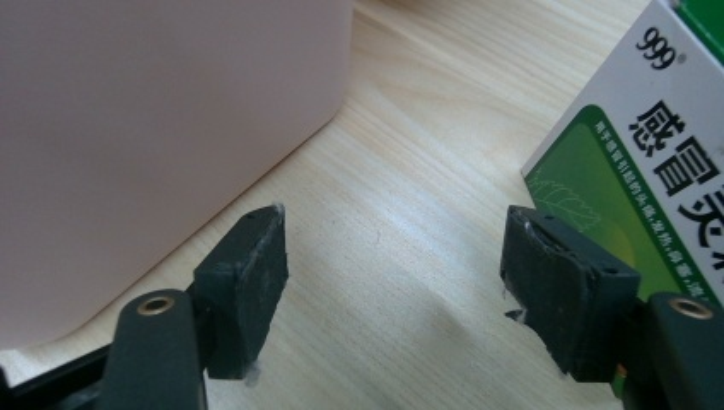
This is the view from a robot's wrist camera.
the point at (338, 120) observed depth (mm): 158
camera depth of the point at (395, 57) (mm): 180
the point at (723, 159) depth (mm): 78
farther one between the point at (326, 108) and the point at (297, 58): point at (326, 108)
